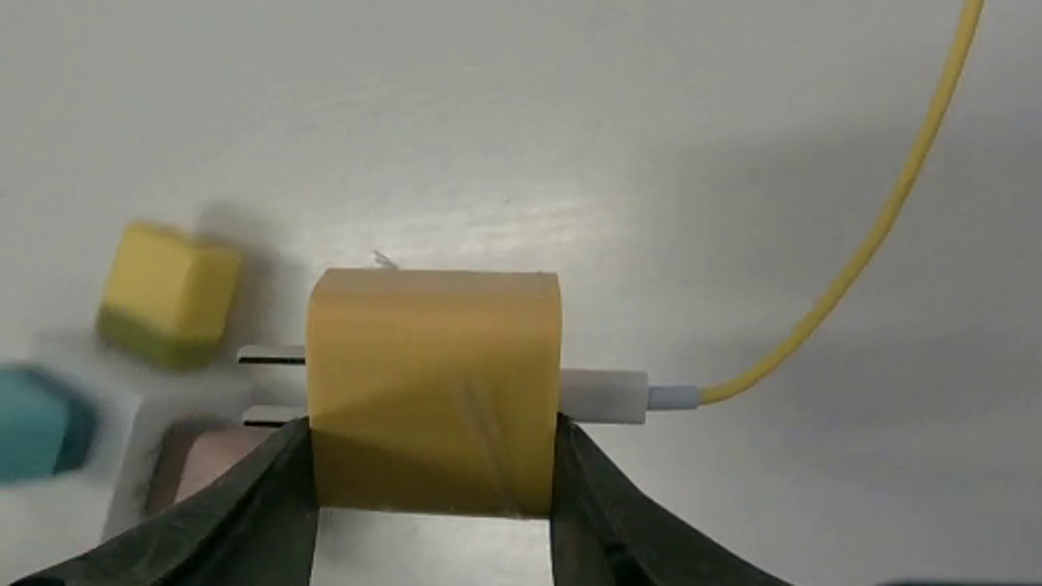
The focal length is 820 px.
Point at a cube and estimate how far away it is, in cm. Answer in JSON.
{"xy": [171, 283], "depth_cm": 28.7}
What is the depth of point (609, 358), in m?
0.258
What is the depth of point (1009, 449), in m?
0.213
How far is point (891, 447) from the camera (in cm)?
22.5
